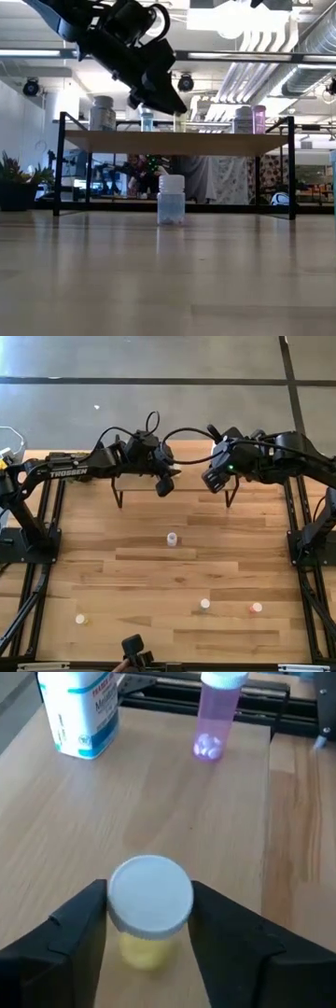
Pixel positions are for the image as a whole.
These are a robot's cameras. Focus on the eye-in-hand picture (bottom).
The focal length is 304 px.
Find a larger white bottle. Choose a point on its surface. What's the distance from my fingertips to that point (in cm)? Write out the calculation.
Where the fingertips would meet: pixel (152, 895), depth ≈ 11.0 cm
Larger white bottle: pixel (77, 713), depth ≈ 19.5 cm
Forward = object depth - fingertip depth = 19.5 - 11.0 = 8.5 cm
Right of the fingertips ≈ -4.0 cm
Down from the fingertips ≈ -10.3 cm
Total distance = sqrt(forward^2 + right^2 + down^2) = sqrt(8.5^2 + (-4.0)^2 + (-10.3)^2) = 13.9 cm
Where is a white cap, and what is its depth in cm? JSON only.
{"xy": [149, 900], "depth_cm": 9.2}
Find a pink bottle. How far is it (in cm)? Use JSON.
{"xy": [217, 718], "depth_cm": 19.9}
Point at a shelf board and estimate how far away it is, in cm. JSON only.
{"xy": [10, 858], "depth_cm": 17.6}
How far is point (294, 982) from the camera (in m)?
0.05
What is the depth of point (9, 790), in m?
0.21
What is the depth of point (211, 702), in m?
0.19
